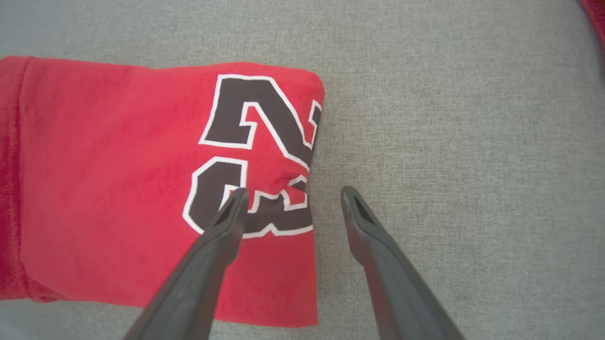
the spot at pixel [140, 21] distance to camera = 7.7 inches.
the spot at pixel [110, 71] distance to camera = 5.8 inches.
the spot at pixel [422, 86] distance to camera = 6.0 inches.
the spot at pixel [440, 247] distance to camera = 5.4 inches.
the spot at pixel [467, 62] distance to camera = 6.0 inches.
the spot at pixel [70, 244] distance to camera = 5.4 inches.
